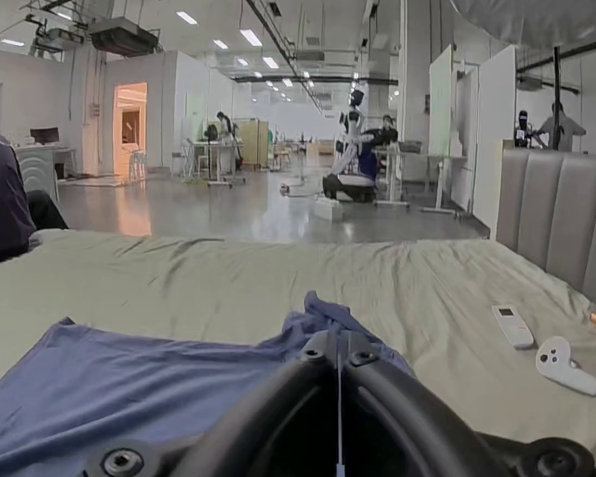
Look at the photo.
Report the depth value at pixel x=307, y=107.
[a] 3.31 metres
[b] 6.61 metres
b
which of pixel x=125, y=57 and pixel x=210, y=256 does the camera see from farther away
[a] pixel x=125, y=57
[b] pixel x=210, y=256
a
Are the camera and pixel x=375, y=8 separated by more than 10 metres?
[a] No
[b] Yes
a
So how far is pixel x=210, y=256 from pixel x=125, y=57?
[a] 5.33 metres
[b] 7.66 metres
b
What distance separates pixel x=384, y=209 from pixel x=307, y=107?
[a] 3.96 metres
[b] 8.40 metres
a
